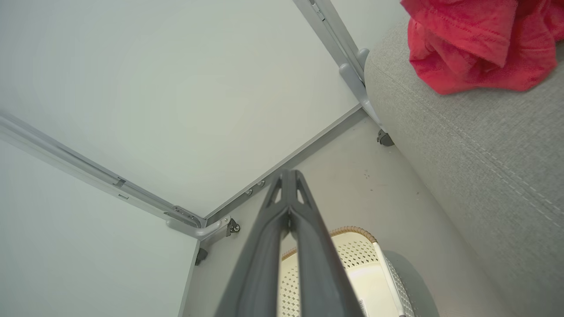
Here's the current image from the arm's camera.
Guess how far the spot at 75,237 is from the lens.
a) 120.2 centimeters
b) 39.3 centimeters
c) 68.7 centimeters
c
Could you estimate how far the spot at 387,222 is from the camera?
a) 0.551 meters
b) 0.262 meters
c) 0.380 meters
a
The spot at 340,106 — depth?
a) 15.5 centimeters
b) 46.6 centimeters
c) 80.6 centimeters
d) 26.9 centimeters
c
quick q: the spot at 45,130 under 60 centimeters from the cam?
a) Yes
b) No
b
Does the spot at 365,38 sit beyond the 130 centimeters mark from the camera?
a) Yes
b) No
b
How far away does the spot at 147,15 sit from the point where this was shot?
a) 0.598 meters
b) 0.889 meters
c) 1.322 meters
a
